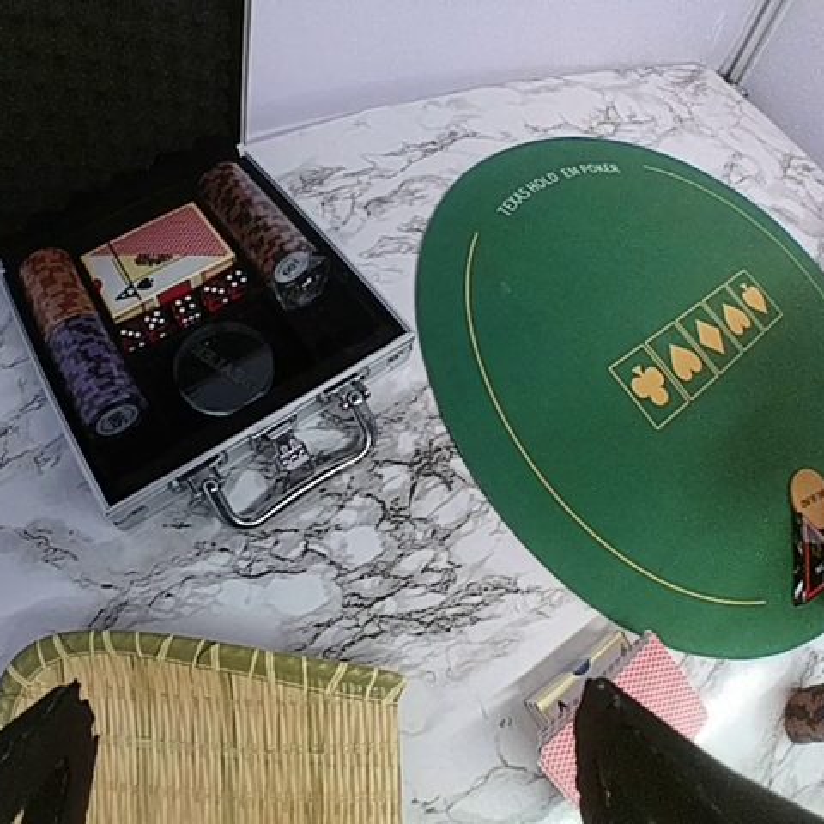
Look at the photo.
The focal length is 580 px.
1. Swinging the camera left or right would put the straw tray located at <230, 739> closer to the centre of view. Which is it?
Left
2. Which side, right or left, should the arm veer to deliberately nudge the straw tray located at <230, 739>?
Left
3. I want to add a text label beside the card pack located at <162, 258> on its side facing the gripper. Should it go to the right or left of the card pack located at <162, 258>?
Right
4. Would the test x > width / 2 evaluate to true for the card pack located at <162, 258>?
No
